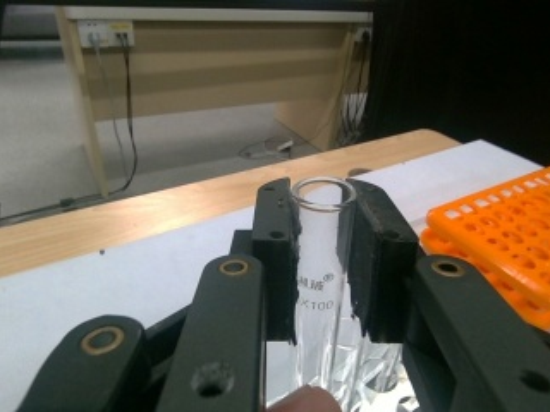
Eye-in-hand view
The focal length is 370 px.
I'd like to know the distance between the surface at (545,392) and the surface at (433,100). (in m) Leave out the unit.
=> 1.50
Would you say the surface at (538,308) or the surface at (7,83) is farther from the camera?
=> surface at (7,83)
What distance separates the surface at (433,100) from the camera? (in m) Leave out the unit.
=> 1.38
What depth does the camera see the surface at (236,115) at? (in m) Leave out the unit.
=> 2.41
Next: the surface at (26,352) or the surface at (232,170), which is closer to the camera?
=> surface at (26,352)
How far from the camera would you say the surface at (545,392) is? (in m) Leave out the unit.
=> 0.05
